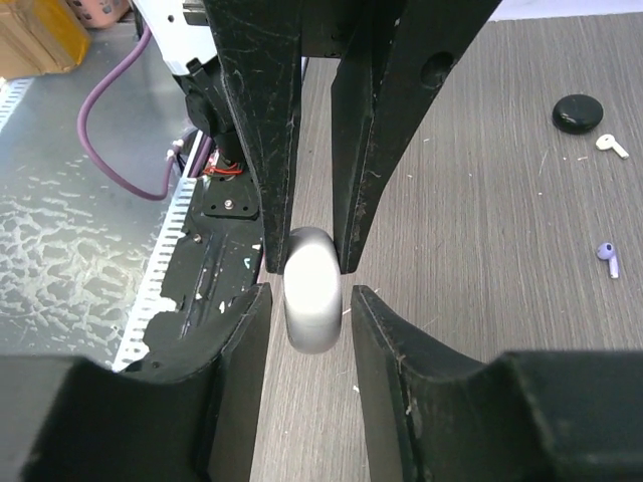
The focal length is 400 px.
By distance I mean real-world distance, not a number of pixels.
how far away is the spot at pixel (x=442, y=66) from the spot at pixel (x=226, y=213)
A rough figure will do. about 387 millimetres
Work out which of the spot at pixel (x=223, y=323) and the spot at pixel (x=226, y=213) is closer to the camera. the spot at pixel (x=223, y=323)
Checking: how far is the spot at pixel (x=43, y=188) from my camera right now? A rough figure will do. about 533 millimetres
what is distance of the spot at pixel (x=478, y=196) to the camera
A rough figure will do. about 420 millimetres
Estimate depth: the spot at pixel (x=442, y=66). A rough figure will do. about 92 millimetres
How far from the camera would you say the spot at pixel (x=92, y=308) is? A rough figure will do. about 431 millimetres
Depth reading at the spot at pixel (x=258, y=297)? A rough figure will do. about 127 millimetres
